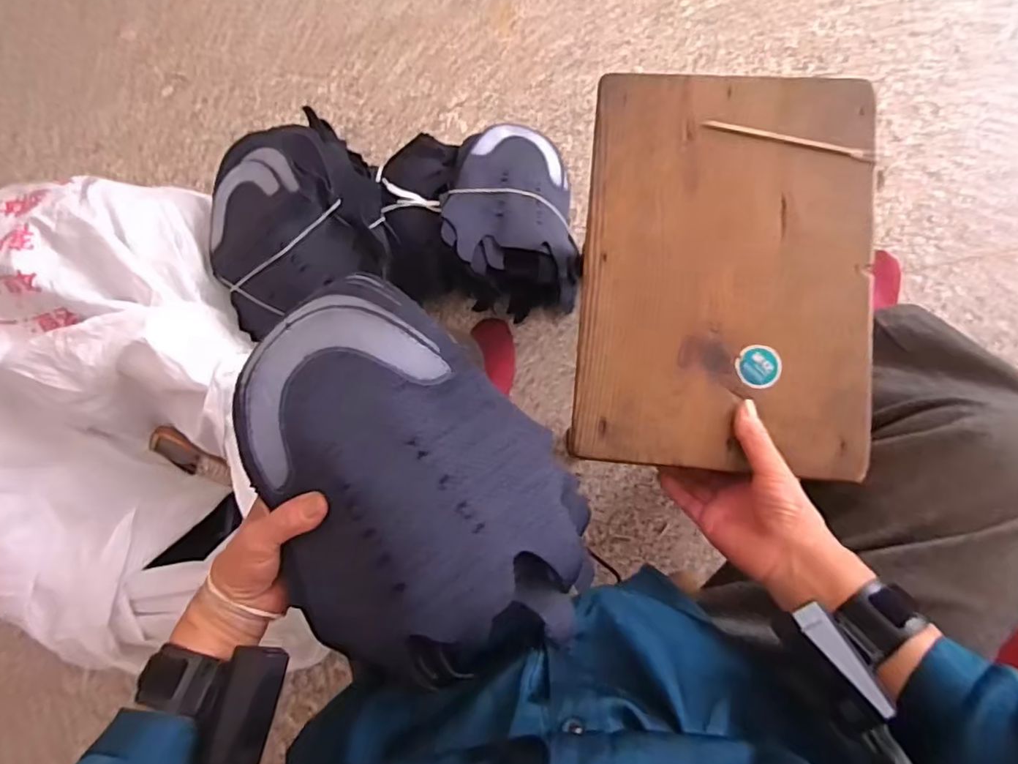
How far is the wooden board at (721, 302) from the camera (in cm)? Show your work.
Edges: (721, 77), (723, 472)
Actual span ≈ 32.3 cm
Span in the image = √((723 − 721)² + (472 − 77)²) = 395 px
Focal length ≈ 570 px
Distance from the camera = focal length × actual span ÷ span in the image = 570 × 32.3 ÷ 395 = 46.6 cm
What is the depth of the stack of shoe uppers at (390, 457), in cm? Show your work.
Edges: (327, 287), (477, 670)
Actual span ≈ 28.4 cm
Span in the image = √((477 − 327)² + (670 − 287)²) = 411 px
Distance from the camera = focal length × actual span ÷ span in the image = 570 × 28.4 ÷ 411 = 39.4 cm
